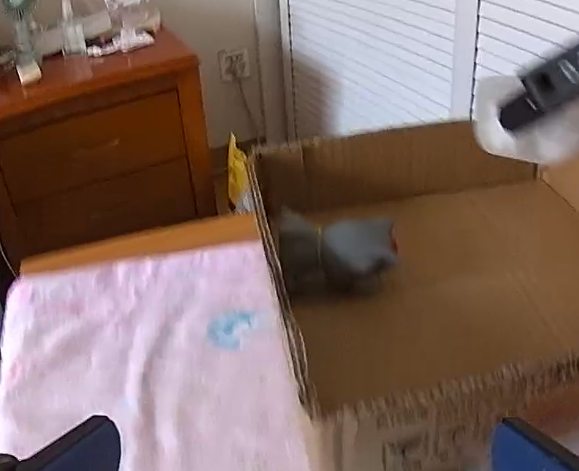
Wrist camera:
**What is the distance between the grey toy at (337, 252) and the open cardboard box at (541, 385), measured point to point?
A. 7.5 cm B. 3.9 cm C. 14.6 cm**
C

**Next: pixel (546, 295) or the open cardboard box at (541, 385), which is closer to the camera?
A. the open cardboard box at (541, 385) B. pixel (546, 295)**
A

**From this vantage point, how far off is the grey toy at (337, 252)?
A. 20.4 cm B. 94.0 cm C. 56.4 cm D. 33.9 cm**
D

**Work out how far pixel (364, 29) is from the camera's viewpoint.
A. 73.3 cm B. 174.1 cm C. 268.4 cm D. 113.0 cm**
D

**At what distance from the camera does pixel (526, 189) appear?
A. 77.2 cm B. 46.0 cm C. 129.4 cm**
B

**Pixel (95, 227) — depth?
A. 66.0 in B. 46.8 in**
B

